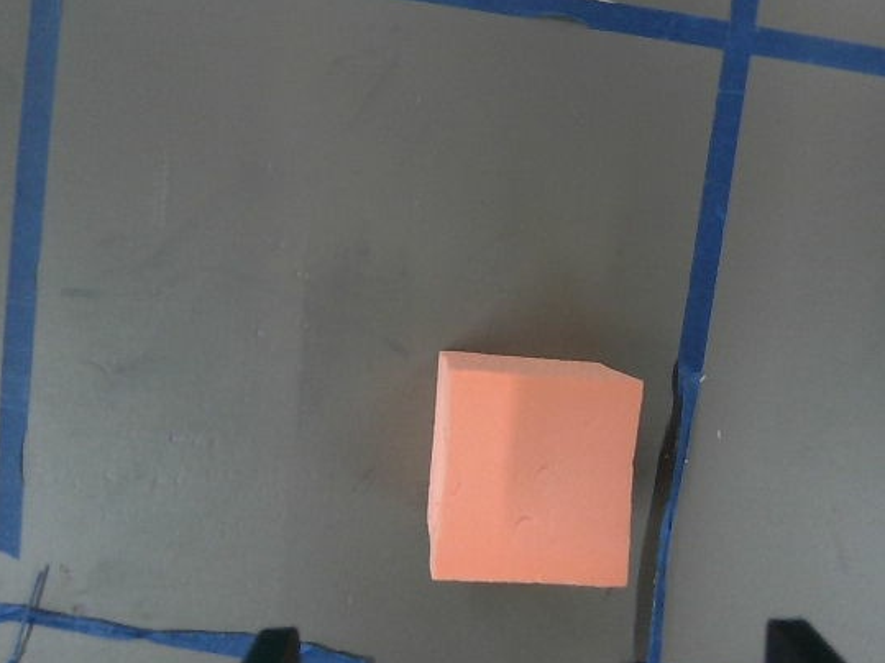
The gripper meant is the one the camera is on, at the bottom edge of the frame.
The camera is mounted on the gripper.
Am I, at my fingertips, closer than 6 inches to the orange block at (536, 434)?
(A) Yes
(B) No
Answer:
(A) Yes
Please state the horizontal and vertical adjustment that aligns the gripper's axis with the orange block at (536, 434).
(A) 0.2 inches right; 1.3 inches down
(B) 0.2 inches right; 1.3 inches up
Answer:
(B) 0.2 inches right; 1.3 inches up
